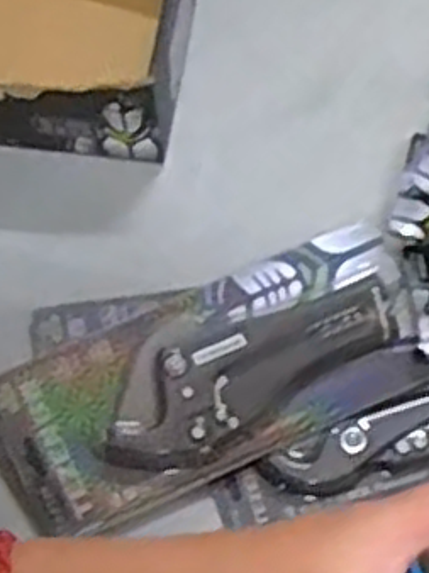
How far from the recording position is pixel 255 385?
0.72m

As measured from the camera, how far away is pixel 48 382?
72.3 centimetres

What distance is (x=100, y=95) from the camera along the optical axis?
772 millimetres

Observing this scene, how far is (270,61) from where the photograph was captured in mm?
883

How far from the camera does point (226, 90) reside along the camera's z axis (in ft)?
2.88

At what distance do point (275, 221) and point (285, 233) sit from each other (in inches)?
0.51

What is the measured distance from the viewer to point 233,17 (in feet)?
2.95

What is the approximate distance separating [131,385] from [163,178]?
0.20m

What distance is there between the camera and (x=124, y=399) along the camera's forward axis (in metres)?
0.71

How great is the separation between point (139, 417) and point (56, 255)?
177mm

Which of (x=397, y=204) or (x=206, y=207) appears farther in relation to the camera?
(x=206, y=207)

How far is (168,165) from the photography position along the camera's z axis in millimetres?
855

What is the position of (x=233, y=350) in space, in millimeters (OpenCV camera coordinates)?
(13, 44, 716)

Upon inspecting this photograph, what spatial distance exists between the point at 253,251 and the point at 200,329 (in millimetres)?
122

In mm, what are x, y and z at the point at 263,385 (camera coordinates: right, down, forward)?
(34, 68, 717)

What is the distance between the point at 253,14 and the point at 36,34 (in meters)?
0.18

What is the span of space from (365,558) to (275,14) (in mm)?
705

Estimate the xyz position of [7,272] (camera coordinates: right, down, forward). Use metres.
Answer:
(-0.158, -0.010, 0.813)

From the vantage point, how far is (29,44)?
2.962ft
